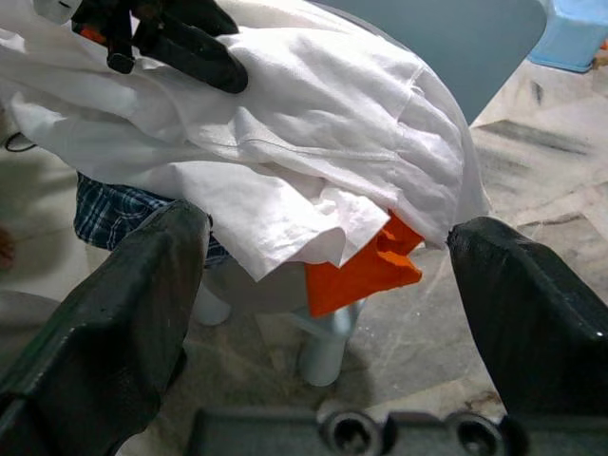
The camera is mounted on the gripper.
Operator: Which has more distance from the camera: the spot at pixel [496, 130] or the spot at pixel [354, 159]?
Robot: Between the spot at pixel [354, 159] and the spot at pixel [496, 130], the more distant from the lens is the spot at pixel [496, 130].
Operator: Which has more distance from the camera: the spot at pixel [555, 191] or the orange cloth at [366, 271]?
Robot: Between the orange cloth at [366, 271] and the spot at pixel [555, 191], the more distant from the lens is the spot at pixel [555, 191].
Operator: Depth of the spot at pixel [56, 62] from the viewer? Use centimeters. A rough figure will do.
Robot: The photo places the spot at pixel [56, 62] at a depth of 26 centimetres.
Operator: Could you estimate how far the spot at pixel [182, 168] is from the camera? Use centimeters. A rough figure will do.
Robot: The distance between the lens and the spot at pixel [182, 168] is 26 centimetres.
Operator: What distance separates the spot at pixel [195, 170] from the camera? Use centimeters. A rough figure will do.
Robot: The spot at pixel [195, 170] appears at a camera distance of 26 centimetres.
Operator: Compute the norm of the vector from the spot at pixel [195, 170] to the orange cloth at [366, 271]. Use centimeters. A rough figure will do.
Robot: From the spot at pixel [195, 170] to the orange cloth at [366, 271] it is 15 centimetres.
Operator: Quick one: depth of the spot at pixel [346, 96]? Use centimeters. A rough figure will do.
Robot: The estimated depth of the spot at pixel [346, 96] from the camera is 28 centimetres.
